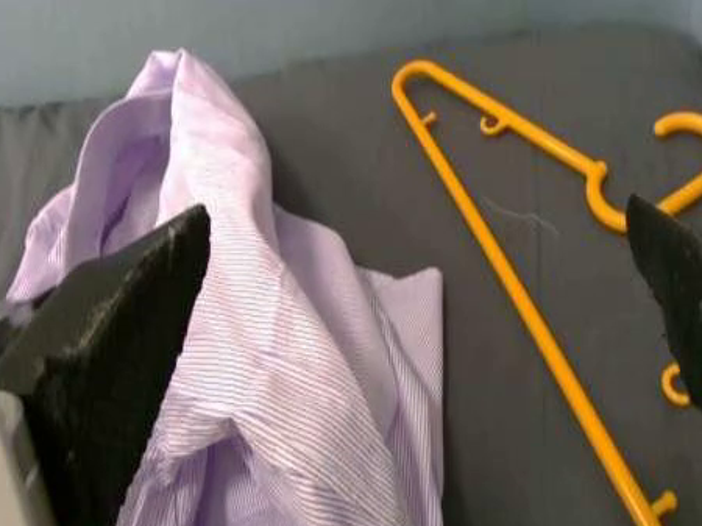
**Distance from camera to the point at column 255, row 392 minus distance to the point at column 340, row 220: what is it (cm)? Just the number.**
-21.8

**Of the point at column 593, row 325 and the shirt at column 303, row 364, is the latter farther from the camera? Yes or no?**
no

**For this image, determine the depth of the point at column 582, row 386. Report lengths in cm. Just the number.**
31.0

